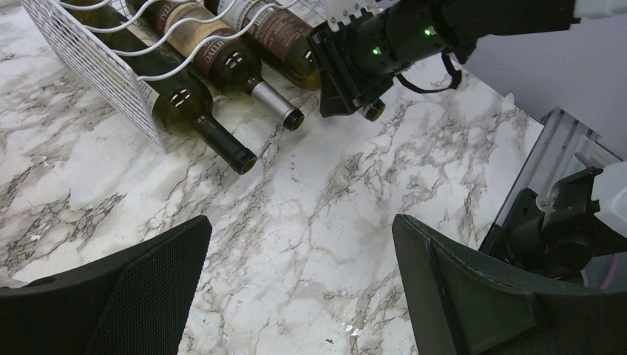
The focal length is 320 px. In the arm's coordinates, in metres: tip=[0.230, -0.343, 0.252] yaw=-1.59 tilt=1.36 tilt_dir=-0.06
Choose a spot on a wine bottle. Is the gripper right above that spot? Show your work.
Wine bottle: pixel (277, 32)
Where the gripper would land: (264, 296)
Offset right in the image ≈ -0.013 m, after correcting for the viewing angle (in raw pixels, the point is right of the landing spot)
Offset up in the image ≈ 0.295 m
Image right, in the arm's axes = (cos(yaw), sin(yaw)) = (cos(-1.59), sin(-1.59)) = (-0.019, -1.000)
Image up, in the arm's axes = (-sin(yaw), cos(yaw)) = (1.000, -0.019)
Move = offset right × image right + offset up × image up = -0.013 × (-0.019, -1.000) + 0.295 × (1.000, -0.019) = (0.295, 0.007) m
Target = tip + move = (0.230, -0.343) + (0.295, 0.007) = (0.525, -0.336) m
Length of the move = √(0.295² + 0.007²) = 0.295 m
Lined up (within 0.02 m)? 0.295 ≥ 0.02, so no
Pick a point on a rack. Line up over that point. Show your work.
Rack: pixel (97, 62)
Where the gripper would land: (264, 296)
Offset right in the image ≈ -0.188 m
Offset up in the image ≈ 0.199 m
Image right, in the arm's axes = (cos(yaw), sin(yaw)) = (cos(-1.59), sin(-1.59)) = (-0.019, -1.000)
Image up, in the arm's axes = (-sin(yaw), cos(yaw)) = (1.000, -0.019)
Move = offset right × image right + offset up × image up = -0.188 × (-0.019, -1.000) + 0.199 × (1.000, -0.019) = (0.203, 0.184) m
Target = tip + move = (0.230, -0.343) + (0.203, 0.184) = (0.433, -0.159) m
Length of the move = √(0.203² + 0.184²) = 0.274 m
Already lined up (within 0.02 m)? 0.274 ≥ 0.02, so no
